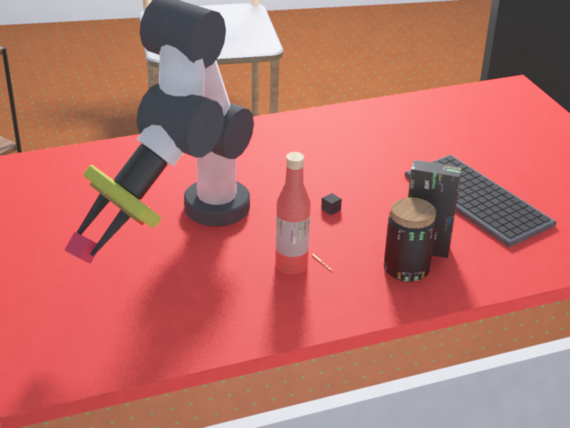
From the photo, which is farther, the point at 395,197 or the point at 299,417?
the point at 395,197

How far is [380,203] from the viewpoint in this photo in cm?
198.2

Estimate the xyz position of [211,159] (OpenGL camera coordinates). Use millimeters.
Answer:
(-138, 102, -1845)

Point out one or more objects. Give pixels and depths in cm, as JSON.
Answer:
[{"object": "jar", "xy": [410, 239], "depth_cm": 171.7}, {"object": "bottle", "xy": [293, 219], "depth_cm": 171.8}]

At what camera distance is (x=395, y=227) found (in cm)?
172.1

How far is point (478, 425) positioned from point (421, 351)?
1.349 m

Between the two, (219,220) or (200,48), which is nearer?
(200,48)

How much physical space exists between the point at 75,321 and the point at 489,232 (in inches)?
31.32

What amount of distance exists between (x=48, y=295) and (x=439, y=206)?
0.712m

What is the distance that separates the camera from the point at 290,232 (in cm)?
173.4

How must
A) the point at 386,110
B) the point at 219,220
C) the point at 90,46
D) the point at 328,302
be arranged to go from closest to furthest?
1. the point at 328,302
2. the point at 219,220
3. the point at 386,110
4. the point at 90,46

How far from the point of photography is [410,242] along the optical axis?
1.720 meters

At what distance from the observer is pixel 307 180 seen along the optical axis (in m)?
2.045

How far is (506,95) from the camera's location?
2375mm

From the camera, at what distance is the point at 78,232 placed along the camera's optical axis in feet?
5.372

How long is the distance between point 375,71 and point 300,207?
2483 mm

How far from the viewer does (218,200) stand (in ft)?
6.226
